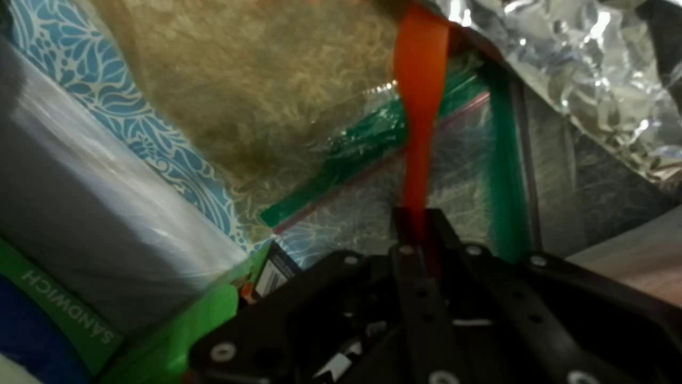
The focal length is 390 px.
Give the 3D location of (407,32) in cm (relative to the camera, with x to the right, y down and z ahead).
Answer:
(2.4, -6.1, 14.7)

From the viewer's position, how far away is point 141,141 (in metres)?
0.176

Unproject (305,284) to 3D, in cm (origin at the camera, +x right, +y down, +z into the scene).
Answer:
(-1.1, 2.5, 10.9)

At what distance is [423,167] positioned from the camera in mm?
156

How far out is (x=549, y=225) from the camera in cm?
18.4

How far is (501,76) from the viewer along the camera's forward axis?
157 millimetres

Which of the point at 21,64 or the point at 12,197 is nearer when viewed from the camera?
the point at 21,64

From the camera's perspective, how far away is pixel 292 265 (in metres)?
0.192

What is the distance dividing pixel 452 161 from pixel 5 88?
19.5cm

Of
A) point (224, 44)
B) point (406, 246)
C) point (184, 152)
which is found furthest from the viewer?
point (184, 152)

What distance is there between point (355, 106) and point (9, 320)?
181 mm

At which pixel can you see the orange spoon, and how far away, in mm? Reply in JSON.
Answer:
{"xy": [420, 79], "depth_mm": 147}

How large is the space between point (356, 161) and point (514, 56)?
0.074m

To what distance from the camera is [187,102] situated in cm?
16.7

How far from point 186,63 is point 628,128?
0.550 feet

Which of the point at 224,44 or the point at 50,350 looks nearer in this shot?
the point at 224,44

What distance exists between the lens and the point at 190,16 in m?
0.152

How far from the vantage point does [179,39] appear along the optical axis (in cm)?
15.6
